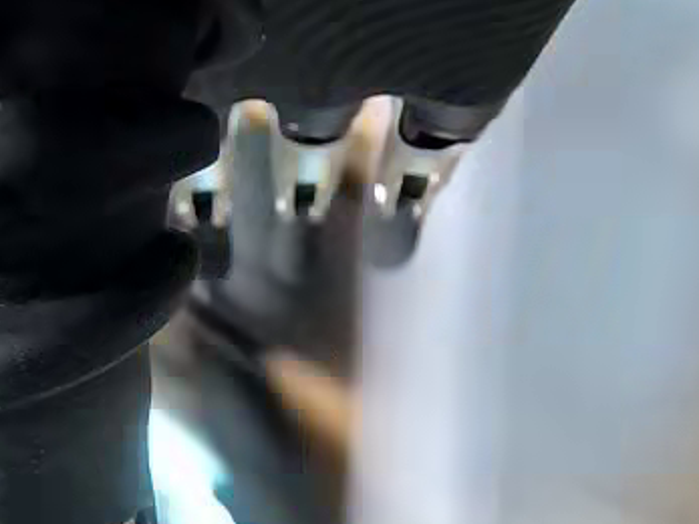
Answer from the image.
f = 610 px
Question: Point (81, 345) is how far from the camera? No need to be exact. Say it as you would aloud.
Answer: Six centimetres

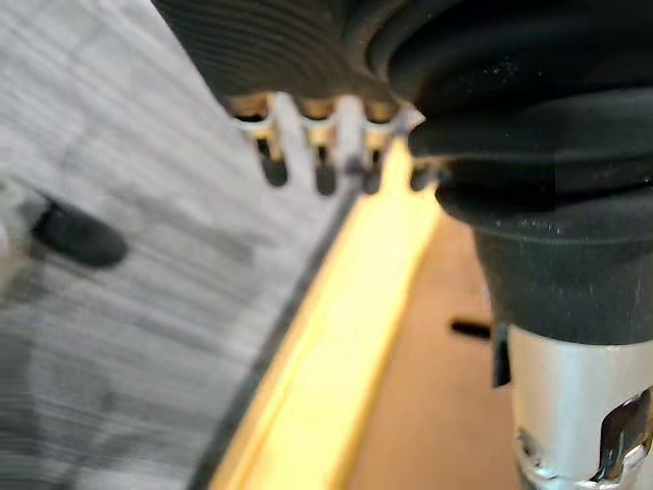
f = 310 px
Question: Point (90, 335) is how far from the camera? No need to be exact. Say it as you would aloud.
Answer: Forty-six centimetres

